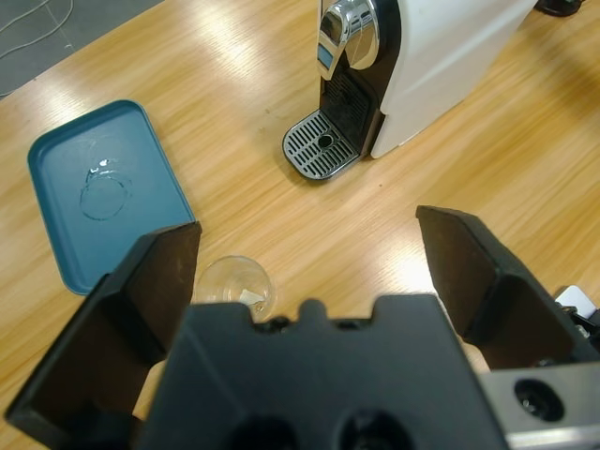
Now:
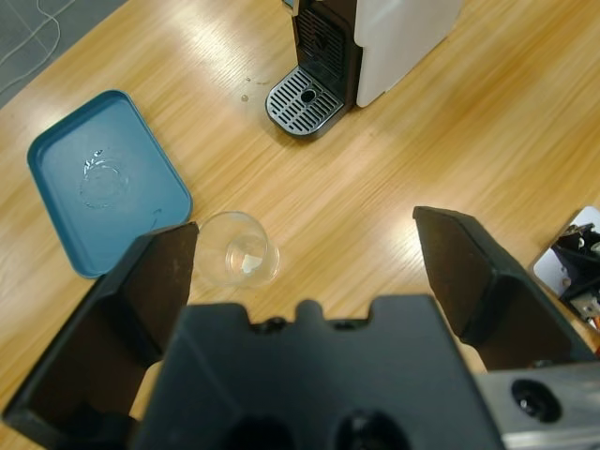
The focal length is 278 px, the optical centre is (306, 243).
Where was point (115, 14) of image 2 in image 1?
[138, 18]
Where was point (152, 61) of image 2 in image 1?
[171, 75]
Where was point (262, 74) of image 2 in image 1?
[281, 108]
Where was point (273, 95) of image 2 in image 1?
[291, 134]
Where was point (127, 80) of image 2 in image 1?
[143, 90]
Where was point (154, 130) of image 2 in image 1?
[165, 148]
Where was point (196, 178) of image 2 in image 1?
[203, 203]
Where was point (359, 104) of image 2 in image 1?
[373, 155]
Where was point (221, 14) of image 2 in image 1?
[249, 39]
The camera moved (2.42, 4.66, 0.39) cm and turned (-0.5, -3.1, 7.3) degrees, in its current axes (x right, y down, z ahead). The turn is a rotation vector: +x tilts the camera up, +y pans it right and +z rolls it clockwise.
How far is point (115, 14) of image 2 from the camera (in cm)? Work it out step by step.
Match in image 1: (138, 18)
Lens distortion: too large to triangulate
Depth by eye: about 43.0 cm
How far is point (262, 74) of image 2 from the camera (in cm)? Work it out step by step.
Match in image 1: (281, 108)
Lens distortion: small
With the camera's turn undone = (281, 108) rotated by (0.5, 3.1, -7.3) degrees = (279, 109)
Disparity in y = 109 - 74 = 35 px
Pixels from centre = 109 - 243 = -134 px
Depth = (focal length * move down - pixels from centre * move ahead) / disparity = (278 * 4.66 - (-134) * 0.39) / 35 = (1295.48 - (-52.26)) / 35 = 1347.74 / 35 = 38.5 cm
